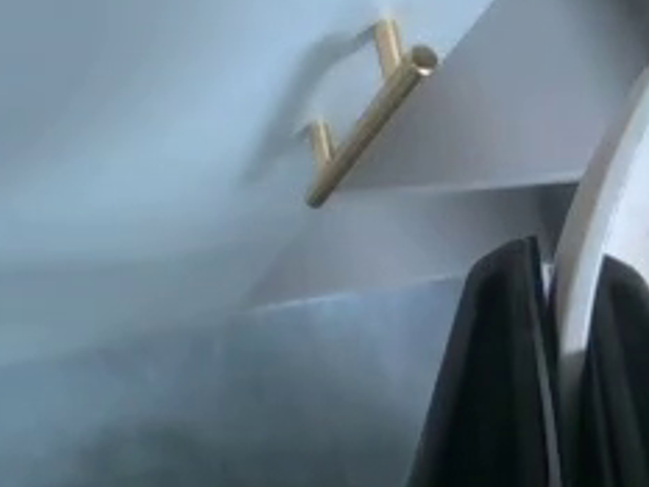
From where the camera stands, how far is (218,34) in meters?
0.333

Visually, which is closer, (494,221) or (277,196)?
(277,196)

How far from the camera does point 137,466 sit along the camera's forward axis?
91.6cm

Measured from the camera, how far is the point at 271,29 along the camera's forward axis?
0.335 metres

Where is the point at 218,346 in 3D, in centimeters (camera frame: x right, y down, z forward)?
(-10.6, 10.8, 97.7)

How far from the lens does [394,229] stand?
869 mm

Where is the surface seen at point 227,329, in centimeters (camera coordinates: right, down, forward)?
(-9.9, 9.2, 99.1)

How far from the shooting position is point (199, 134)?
0.417 metres

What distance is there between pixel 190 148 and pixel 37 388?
54.9 cm

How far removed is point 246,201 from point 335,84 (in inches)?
5.69

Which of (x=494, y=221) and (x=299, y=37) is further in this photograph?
(x=494, y=221)

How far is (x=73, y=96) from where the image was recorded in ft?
1.184

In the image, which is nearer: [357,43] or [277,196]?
[357,43]

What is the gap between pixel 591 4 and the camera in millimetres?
687

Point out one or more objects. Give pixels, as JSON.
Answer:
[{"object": "brass handle", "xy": [380, 121]}]

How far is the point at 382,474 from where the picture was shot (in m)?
0.988

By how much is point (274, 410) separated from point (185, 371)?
0.328ft

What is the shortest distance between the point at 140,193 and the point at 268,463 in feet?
1.777
